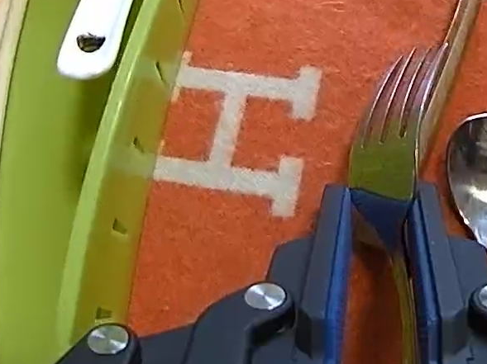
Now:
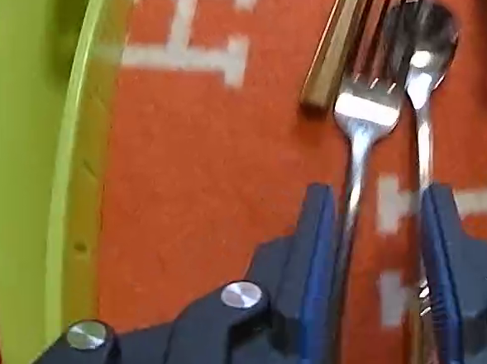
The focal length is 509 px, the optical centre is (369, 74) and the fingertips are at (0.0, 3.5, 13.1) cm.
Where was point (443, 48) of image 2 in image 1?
out of view
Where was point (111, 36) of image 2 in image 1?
[141, 145]
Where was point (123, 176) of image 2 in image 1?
[149, 310]
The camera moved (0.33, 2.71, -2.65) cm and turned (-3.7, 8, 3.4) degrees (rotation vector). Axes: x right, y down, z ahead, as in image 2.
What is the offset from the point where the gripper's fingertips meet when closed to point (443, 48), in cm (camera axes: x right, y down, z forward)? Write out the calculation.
Same point in image 1: out of view, so can't triangulate
Estimated depth ≈ 16.8 cm
Right of the camera = (x − centre x) × depth ÷ focal length = (443 − 369) × 16.8 ÷ 509 = 2.4 cm
Down from the camera = (y − centre y) × depth ÷ focal length = (48 − 74) × 16.8 ÷ 509 = -0.9 cm
Offset = (right, down, depth) − fingertips = (2.4, -0.9, 16.8) − (0.0, 3.5, 13.1) = (2.4, -4.4, 3.7) cm
Between the fingers? no
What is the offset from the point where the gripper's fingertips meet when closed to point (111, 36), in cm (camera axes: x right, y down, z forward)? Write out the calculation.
Same point in image 1: (141, 145)
Lens distortion: too large to triangulate
Estimated depth ≈ 12.4 cm
Right of the camera ≈ -6.9 cm
Down from the camera ≈ -1.0 cm
Offset = (right, down, depth) − fingertips = (-6.9, -1.0, 12.4) − (0.0, 3.5, 13.1) = (-6.9, -4.5, -0.7) cm
Between the fingers? no
